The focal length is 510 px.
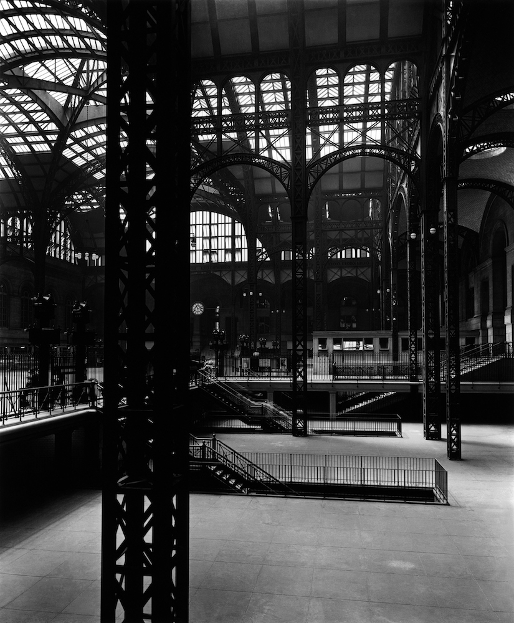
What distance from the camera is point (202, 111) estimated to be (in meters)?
39.6

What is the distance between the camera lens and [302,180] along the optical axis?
1005 inches

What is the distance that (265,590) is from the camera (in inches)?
372

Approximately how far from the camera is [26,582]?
9938mm

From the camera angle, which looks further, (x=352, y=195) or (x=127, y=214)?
(x=352, y=195)

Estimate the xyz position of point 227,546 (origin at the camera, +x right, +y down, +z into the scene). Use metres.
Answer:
(-0.67, 5.38, 11.60)

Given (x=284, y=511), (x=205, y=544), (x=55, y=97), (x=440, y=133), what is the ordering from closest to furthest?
(x=205, y=544) → (x=284, y=511) → (x=440, y=133) → (x=55, y=97)

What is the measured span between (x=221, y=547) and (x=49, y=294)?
11908 mm

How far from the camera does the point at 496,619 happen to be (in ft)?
27.5

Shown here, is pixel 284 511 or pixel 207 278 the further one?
pixel 207 278

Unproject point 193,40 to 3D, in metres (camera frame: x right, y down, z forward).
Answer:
(-3.28, -13.95, 26.05)

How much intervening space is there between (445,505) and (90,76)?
31682 millimetres

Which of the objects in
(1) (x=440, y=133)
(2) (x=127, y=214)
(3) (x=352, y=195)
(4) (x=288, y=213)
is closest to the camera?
(2) (x=127, y=214)

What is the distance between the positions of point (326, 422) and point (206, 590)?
2105 cm

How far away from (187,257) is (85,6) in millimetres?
23173

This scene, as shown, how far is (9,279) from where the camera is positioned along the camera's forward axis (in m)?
48.5

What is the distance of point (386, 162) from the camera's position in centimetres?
4331

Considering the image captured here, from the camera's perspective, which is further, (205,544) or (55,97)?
(55,97)

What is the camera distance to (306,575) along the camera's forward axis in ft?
33.1

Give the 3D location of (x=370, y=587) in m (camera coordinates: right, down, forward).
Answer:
(2.15, 5.22, 9.57)

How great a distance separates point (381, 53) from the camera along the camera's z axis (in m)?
25.0

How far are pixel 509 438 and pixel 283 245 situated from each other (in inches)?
1293

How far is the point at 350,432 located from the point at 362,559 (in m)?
15.7
